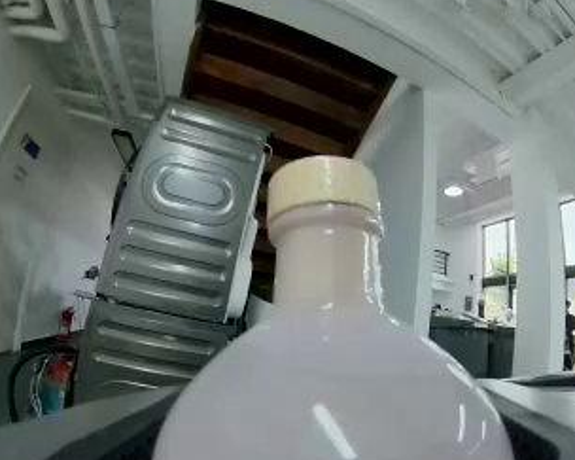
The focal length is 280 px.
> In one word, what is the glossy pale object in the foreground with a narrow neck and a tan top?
Bottle
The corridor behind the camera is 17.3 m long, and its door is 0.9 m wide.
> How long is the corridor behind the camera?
17.3 m
> Given the ribbed metal appliance at column 180, row 252 and the point at column 156, row 82, return the one farther from the camera.
The point at column 156, row 82
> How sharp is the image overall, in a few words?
Somewhat soft and blurry
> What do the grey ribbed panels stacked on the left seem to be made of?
They seem to be made of metal.
